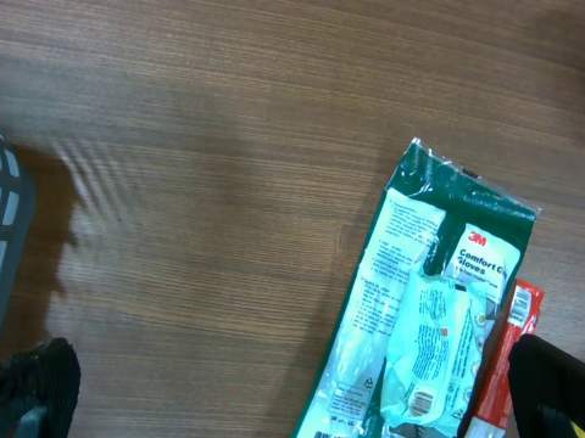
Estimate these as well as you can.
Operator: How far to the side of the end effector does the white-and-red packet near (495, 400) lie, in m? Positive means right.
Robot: +0.045
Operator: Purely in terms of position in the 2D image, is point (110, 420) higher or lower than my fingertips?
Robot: lower
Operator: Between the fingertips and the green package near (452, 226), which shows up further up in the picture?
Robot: the green package near (452, 226)
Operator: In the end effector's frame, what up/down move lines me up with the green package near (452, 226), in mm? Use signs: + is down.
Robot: +76
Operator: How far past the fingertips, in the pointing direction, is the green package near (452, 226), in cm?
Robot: 21.9
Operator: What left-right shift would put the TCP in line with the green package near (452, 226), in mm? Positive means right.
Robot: +123
